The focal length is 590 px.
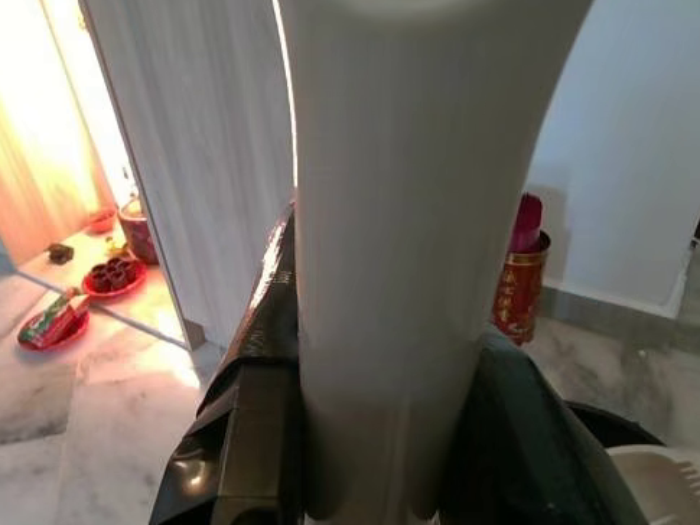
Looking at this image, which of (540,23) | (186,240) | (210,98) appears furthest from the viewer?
(186,240)

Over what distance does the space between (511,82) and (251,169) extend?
812 millimetres

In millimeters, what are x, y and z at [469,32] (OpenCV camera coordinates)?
(11, -21, 55)

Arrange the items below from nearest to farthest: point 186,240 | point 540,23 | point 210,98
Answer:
point 540,23 → point 210,98 → point 186,240

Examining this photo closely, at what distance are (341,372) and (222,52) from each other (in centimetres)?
77.3

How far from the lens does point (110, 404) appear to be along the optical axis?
3.640ft

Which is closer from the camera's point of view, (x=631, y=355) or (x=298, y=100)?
(x=298, y=100)

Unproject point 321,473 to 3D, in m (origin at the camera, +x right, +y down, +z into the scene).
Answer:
(-0.004, 0.028, 0.077)

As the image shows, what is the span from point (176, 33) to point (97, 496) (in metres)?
0.739

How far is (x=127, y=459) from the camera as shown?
1.001 metres

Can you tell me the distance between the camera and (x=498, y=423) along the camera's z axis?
6.4 centimetres

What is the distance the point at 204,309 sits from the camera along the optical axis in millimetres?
1112

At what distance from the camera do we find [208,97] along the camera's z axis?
82.0 cm

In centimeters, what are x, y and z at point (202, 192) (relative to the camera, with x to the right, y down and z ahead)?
(-23.3, -11.0, 92.9)

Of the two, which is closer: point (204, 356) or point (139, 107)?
point (139, 107)

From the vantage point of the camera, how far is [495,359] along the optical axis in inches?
2.85

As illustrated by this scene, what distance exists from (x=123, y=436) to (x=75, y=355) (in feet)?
0.918

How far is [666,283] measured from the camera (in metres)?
1.076

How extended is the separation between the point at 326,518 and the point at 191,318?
1121 mm

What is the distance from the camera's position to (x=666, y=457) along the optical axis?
52.2 centimetres

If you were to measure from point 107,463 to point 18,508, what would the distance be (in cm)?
15.3

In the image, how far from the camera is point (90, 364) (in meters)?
1.205
